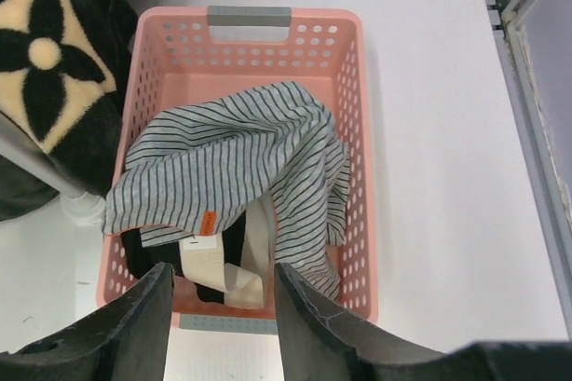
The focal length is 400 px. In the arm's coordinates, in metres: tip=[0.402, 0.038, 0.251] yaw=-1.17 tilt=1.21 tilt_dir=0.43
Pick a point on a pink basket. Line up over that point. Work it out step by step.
Pink basket: at (194, 69)
Where the gripper would land: (238, 315)
Error right in the image ≈ -0.050 m
Error up in the image ≈ 0.275 m
Image right, in the arm's axes = (cos(yaw), sin(yaw)) = (cos(-1.17), sin(-1.17)) = (0.390, -0.921)
Image up, in the arm's axes = (-sin(yaw), cos(yaw)) = (0.921, 0.390)
Move = error right × image right + error up × image up = -0.050 × (0.390, -0.921) + 0.275 × (0.921, 0.390) = (0.234, 0.153) m
New position = tip + move = (0.402, 0.038) + (0.234, 0.153) = (0.636, 0.191) m
Length of the move = √(0.234² + 0.153²) = 0.280 m
Already lined up (within 0.02 m)? 0.280 ≥ 0.02, so no
